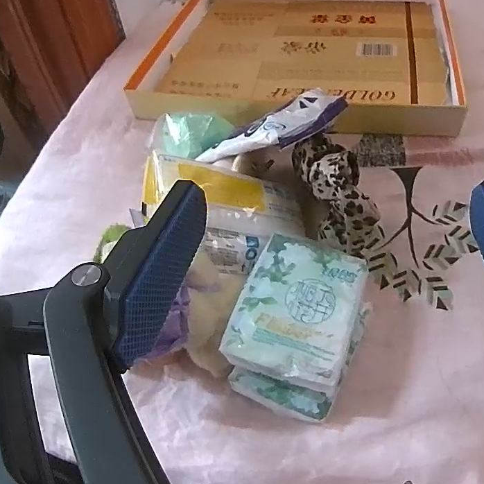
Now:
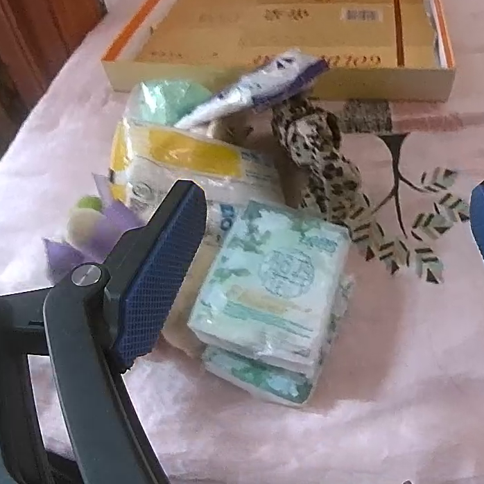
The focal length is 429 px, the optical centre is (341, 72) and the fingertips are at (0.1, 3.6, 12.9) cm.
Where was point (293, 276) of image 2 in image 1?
[317, 304]
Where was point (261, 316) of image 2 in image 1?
[287, 341]
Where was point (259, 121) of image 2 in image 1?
[280, 155]
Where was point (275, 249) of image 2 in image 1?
[300, 281]
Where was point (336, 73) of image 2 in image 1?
[353, 108]
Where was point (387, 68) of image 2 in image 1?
[401, 105]
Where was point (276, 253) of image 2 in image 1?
[300, 284]
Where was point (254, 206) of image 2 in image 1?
[279, 239]
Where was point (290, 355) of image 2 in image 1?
[313, 376]
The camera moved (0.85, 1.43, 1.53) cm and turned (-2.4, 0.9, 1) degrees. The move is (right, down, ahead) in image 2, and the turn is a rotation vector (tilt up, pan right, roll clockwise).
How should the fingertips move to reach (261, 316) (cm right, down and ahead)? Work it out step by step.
Same point in image 1: (287, 341)
Lens distortion: too large to triangulate
Depth by eye ≈ 15.5 cm
Right of the camera ≈ -3.3 cm
Down from the camera ≈ 10.1 cm
From the fingertips = (right, down, depth) - fingertips = (-3.3, 10.1, 15.5) - (0.1, 3.6, 12.9) = (-3.4, 6.5, 2.6) cm
Is that point where the fingertips would close? no
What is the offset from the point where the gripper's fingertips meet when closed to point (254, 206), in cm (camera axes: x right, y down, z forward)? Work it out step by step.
Same point in image 1: (279, 239)
Lens distortion: large, but it mostly cancels out here
With the camera's turn undone = (279, 239) rotated by (2.4, -0.9, -1) degrees = (276, 220)
Shift in x = 276 - 254 = 22 px
Pixels from centre = 276 - 341 = -65 px
Depth = (focal length × move right - pixels from centre × move ahead) / shift = (429 × 0.85 - (-65) × 1.53) / 22 = (364.65 - (-99.45)) / 22 = 464.1 / 22 = 21.1 cm
Right of the camera ≈ -4.5 cm
Down from the camera ≈ 6.9 cm
From the fingertips = (right, down, depth) - fingertips = (-4.5, 6.9, 21.1) - (0.1, 3.6, 12.9) = (-4.6, 3.3, 8.2) cm
Is that point where the fingertips would close? no
